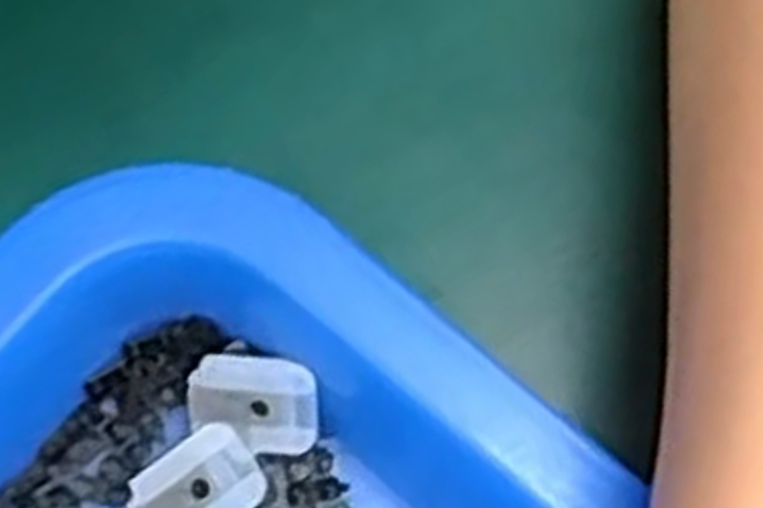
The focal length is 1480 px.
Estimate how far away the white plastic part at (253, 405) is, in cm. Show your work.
Opposite edges: (187, 404), (319, 404)
True span ~ 2.2 cm
Apparent span = 319 - 187 = 132 px
Distance = focal length * true span / apparent span = 1480 * 2.2 / 132 = 24.7 cm
